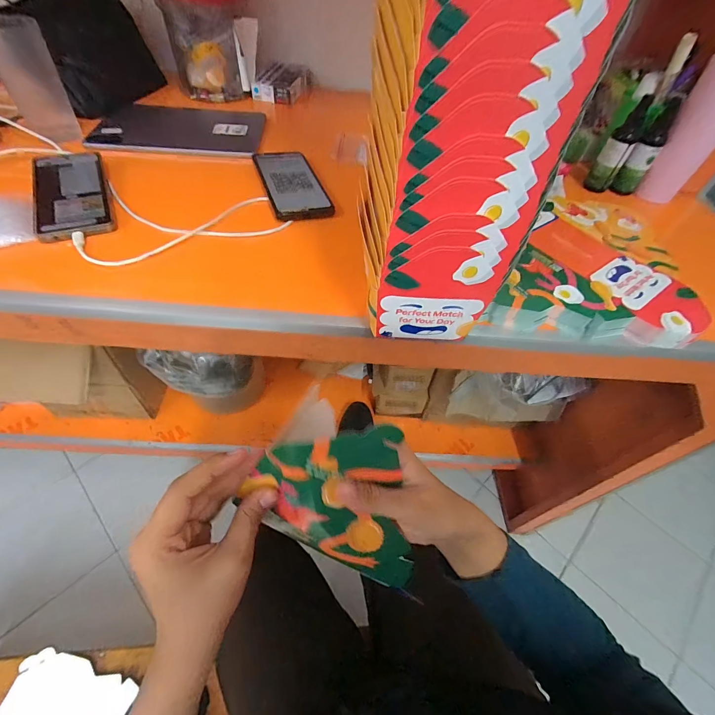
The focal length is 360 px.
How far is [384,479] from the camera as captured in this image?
229 millimetres

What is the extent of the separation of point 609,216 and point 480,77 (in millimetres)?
391

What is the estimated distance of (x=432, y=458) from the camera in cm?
104.7

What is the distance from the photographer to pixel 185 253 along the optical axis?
413 millimetres

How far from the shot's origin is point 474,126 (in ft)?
0.67

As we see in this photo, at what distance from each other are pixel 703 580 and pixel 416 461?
4.393 feet

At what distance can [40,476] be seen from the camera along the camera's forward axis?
1.03 metres

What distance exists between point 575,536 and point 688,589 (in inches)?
15.01

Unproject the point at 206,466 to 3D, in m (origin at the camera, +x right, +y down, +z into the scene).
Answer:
(-0.087, 0.063, 0.207)

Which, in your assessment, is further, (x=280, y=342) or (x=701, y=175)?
(x=701, y=175)

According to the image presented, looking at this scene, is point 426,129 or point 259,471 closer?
point 426,129

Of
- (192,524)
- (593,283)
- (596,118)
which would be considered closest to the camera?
(192,524)

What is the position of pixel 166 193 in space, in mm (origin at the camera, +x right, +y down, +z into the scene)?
(-261, -225, 489)

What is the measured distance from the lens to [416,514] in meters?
0.22

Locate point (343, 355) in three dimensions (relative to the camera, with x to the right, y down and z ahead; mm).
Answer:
(-15, -2, 399)

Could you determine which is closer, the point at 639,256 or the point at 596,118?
the point at 639,256

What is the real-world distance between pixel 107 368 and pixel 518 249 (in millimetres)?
884

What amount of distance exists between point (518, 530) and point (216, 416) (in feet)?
3.13

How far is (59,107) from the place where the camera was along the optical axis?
20.61 inches

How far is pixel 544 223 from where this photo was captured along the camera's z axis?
1.506 ft

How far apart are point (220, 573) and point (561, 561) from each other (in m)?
1.15

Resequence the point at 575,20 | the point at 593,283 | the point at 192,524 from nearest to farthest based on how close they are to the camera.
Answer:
the point at 575,20 < the point at 192,524 < the point at 593,283

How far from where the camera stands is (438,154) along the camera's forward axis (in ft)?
0.71
